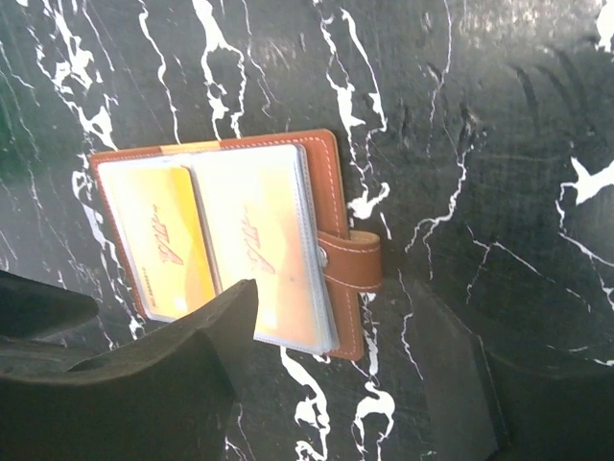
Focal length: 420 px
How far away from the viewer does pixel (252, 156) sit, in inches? 6.9 in.
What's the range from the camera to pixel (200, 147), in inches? 7.9 in.
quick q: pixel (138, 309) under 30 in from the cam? Yes.
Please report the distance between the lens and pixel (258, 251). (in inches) 7.4 in.
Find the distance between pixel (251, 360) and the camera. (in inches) 9.5 in.
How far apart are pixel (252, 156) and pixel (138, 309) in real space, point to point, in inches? 6.6 in.
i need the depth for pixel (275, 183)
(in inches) 6.8 in.
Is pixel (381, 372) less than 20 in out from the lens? Yes.
